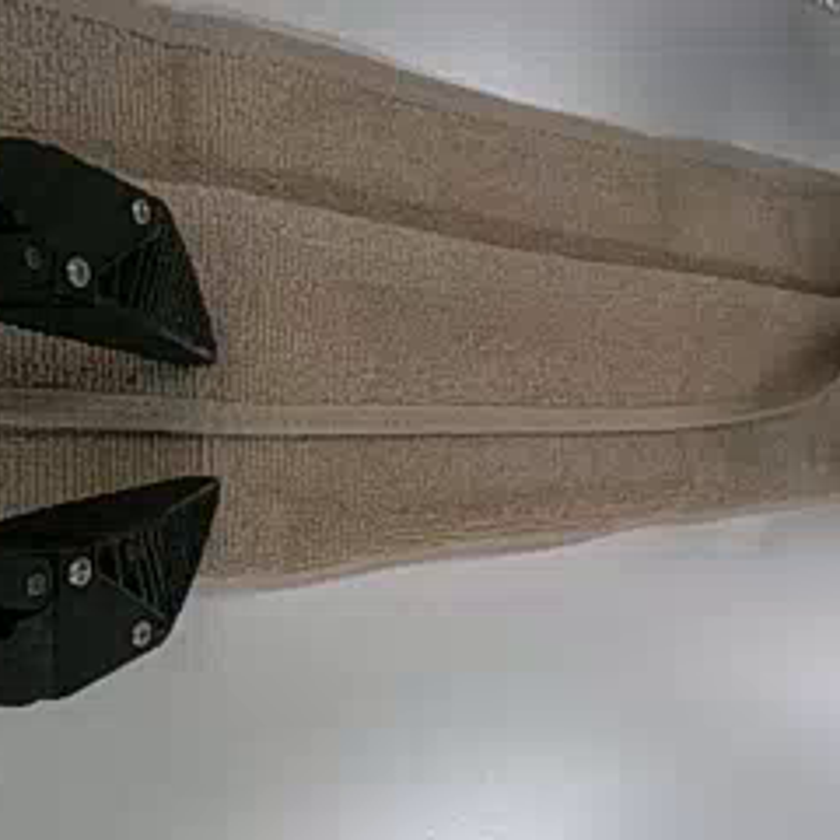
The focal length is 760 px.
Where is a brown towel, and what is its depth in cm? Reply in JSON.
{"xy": [586, 327], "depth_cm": 28.7}
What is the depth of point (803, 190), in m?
0.367
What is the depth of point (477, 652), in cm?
27.6
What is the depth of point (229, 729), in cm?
22.4
